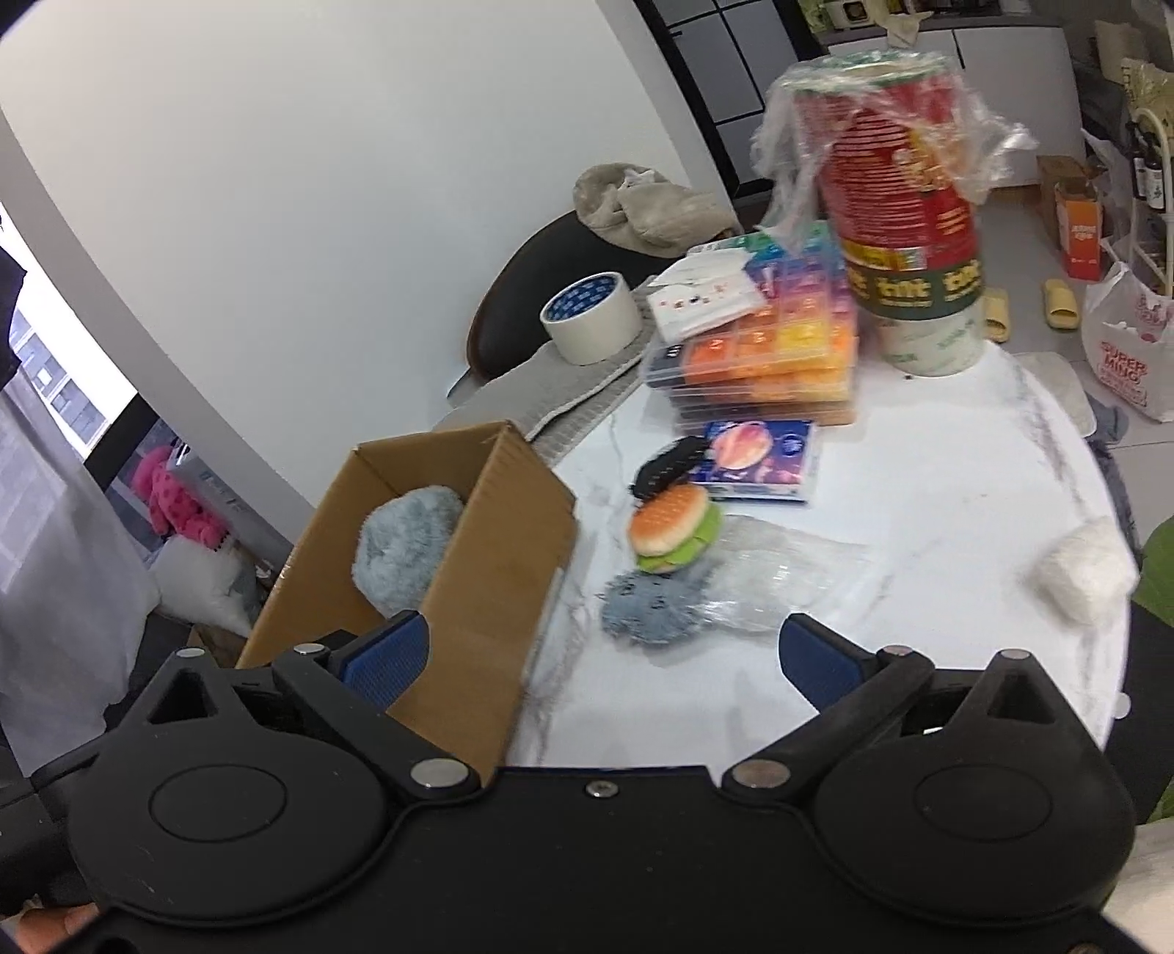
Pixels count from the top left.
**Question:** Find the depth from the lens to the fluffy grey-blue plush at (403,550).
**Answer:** 31.8 centimeters.

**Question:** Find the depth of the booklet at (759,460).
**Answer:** 31.0 centimeters.

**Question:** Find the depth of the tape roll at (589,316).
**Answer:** 46.1 centimeters.

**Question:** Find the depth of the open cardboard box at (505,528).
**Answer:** 29.0 centimeters.

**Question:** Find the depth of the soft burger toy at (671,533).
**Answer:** 28.8 centimeters.

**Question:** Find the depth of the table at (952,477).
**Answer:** 26.4 centimeters.

